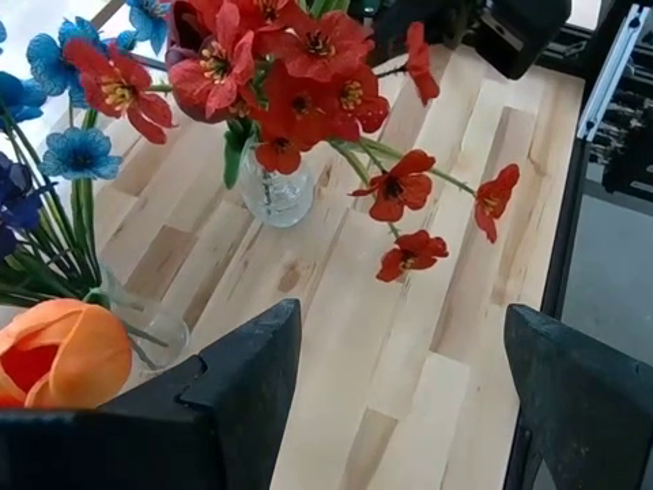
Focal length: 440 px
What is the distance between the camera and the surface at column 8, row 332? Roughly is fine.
Somewhere near 11 centimeters.
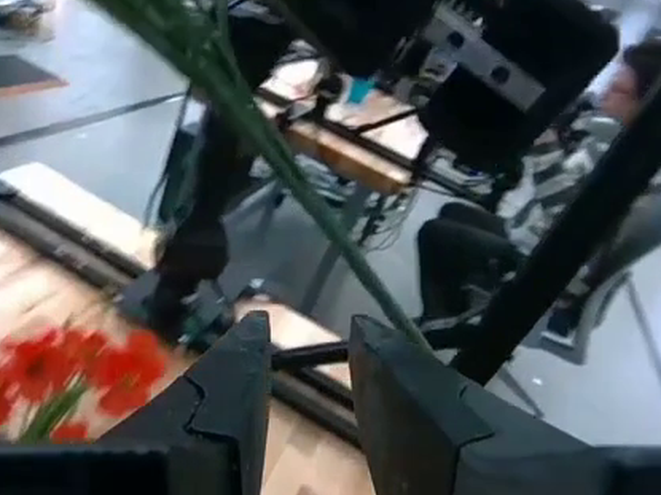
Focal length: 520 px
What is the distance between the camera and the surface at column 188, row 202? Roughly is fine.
Somewhere near 61 centimeters.
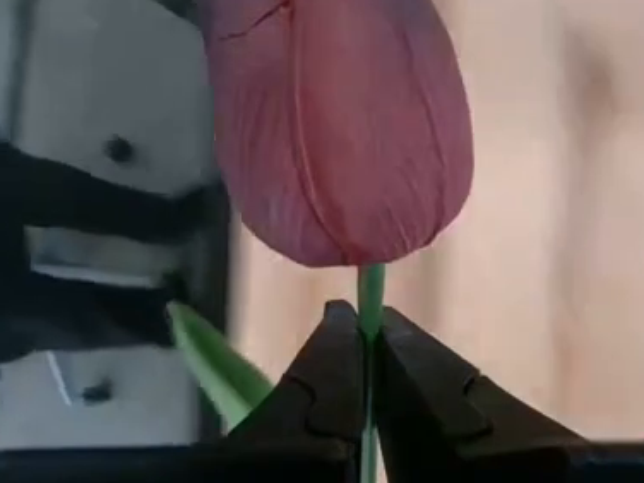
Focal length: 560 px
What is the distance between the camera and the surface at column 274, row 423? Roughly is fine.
Somewhere near 6 centimeters.
